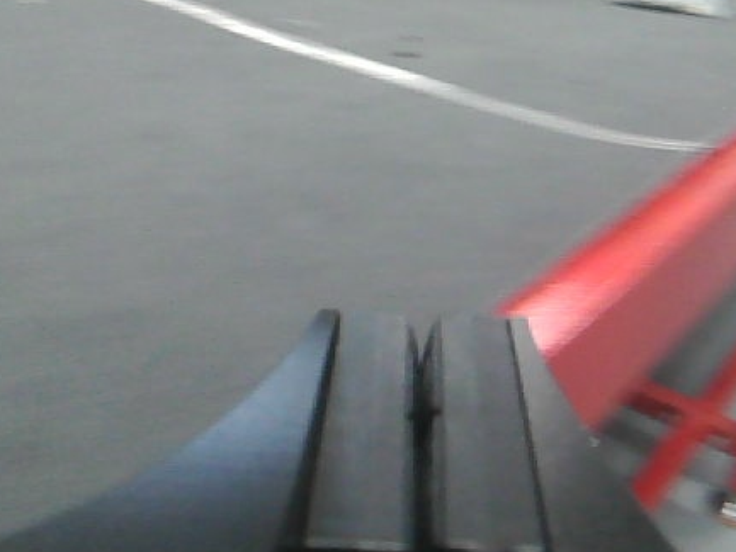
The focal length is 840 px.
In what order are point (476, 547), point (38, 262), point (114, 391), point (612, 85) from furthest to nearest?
point (612, 85), point (38, 262), point (114, 391), point (476, 547)

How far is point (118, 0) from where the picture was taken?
0.870 metres

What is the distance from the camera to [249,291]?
0.394 metres

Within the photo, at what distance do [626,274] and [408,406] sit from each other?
1.149 feet

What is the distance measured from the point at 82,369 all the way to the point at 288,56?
477 mm

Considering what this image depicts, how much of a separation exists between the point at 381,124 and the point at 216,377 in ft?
1.065

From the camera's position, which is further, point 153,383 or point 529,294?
point 529,294

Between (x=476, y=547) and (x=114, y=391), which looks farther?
(x=114, y=391)

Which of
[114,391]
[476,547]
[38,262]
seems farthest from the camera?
[38,262]

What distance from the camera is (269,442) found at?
90 mm

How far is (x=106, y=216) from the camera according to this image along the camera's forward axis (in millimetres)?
447

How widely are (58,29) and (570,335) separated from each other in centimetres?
59.1

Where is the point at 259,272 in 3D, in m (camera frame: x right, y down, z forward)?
(-0.052, -0.002, 0.409)

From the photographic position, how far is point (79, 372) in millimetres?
328

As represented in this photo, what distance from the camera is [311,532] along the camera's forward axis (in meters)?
0.082

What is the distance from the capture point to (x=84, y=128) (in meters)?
0.555

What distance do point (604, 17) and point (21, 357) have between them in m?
0.863

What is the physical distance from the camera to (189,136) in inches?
21.98

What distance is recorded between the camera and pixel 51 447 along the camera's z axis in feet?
0.958

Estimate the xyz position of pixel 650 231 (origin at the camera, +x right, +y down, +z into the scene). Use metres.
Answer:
(0.162, -0.025, 0.477)

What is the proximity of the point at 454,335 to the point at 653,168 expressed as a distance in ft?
1.631

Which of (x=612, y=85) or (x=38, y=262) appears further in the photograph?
(x=612, y=85)

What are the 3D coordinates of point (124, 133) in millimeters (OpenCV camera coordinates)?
(-160, -94, 555)
